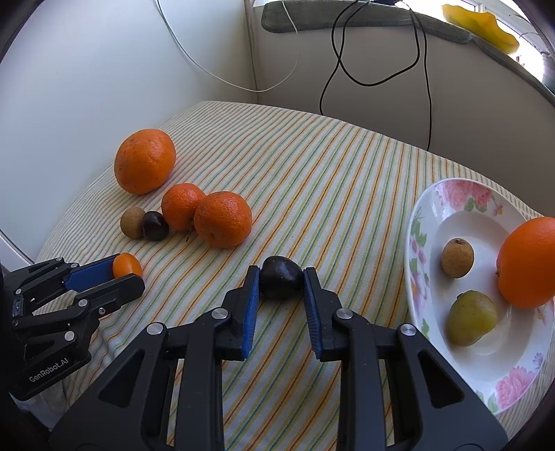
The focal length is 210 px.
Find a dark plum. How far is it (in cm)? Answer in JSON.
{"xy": [280, 282], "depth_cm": 10.8}
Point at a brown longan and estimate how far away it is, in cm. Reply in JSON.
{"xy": [457, 257], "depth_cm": 9.4}
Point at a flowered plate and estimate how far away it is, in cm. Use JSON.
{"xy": [430, 205], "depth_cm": 11.4}
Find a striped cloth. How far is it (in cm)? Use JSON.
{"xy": [330, 167], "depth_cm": 18.6}
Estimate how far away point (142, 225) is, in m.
0.145
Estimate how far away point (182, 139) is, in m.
0.247
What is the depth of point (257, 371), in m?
0.090
